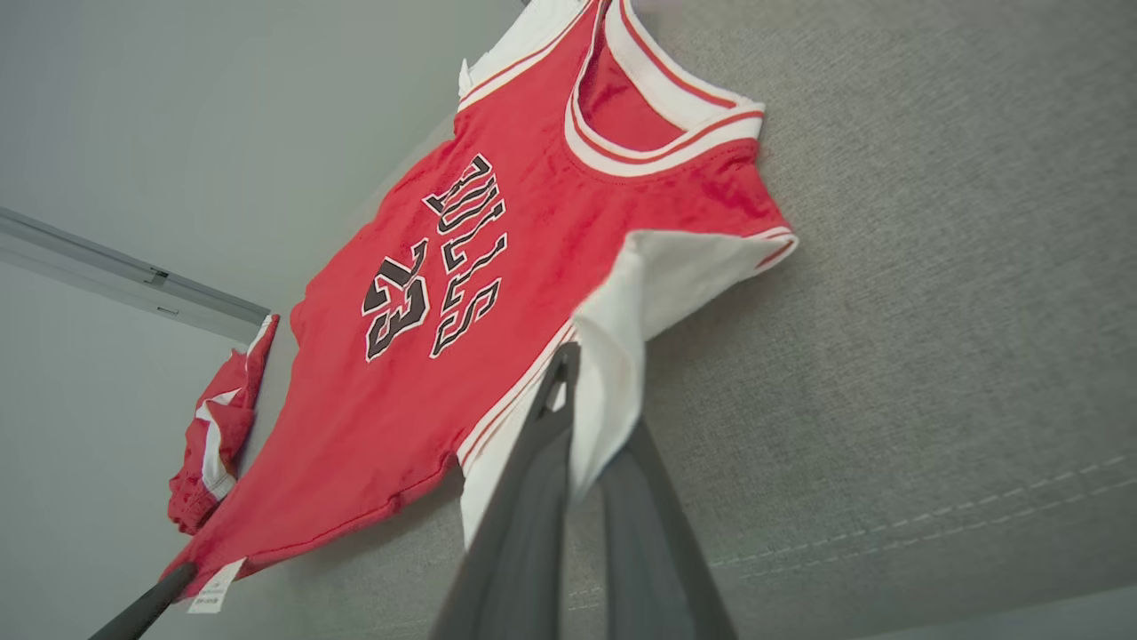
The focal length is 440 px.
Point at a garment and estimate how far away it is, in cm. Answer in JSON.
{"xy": [202, 483], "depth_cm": 44.1}
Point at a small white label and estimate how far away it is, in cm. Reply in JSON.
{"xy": [210, 596], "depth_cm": 24.7}
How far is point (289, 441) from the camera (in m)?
0.36
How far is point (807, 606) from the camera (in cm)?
14.5
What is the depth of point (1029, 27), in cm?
13.8
